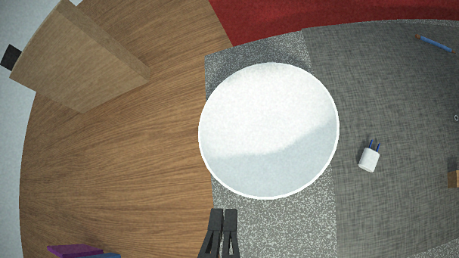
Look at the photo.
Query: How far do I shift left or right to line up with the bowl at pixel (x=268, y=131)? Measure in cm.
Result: 4.7 cm to the right.
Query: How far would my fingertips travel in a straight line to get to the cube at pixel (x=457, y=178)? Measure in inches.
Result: 13.3 in.
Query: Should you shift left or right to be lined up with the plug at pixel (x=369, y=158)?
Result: Right.
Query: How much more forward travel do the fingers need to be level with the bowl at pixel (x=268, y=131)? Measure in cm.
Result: 20.8 cm.
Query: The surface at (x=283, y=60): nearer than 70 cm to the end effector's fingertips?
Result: Yes.
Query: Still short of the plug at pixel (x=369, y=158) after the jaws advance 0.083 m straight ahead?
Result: Yes.
